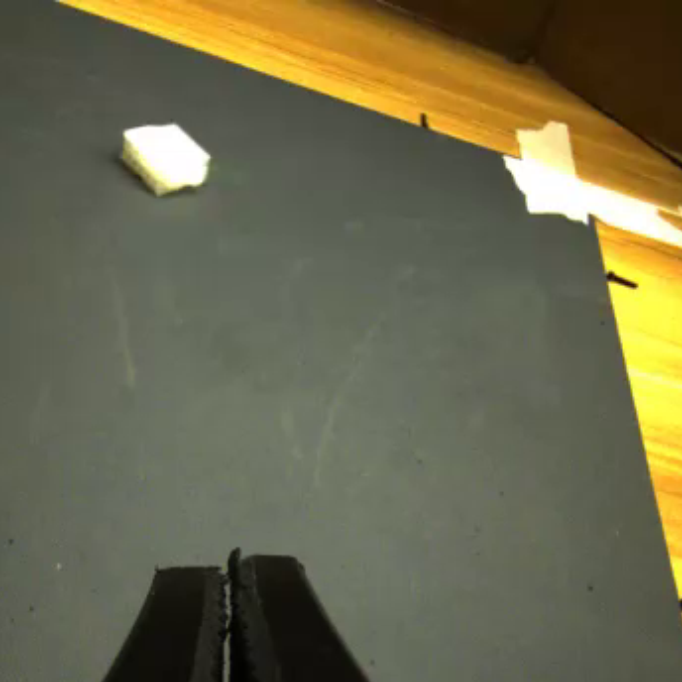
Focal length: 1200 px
Prompt: Teleop here, how wide is the small white terminal seen at (163, 157) so I can set the jaws? Roughly is fine. Tell me briefly.
Response: Something like 3 cm.

Prompt: Camera distance of the small white terminal seen at (163, 157)? Roughly is fine. Tell me briefly.
Response: It's roughly 38 cm from the lens.

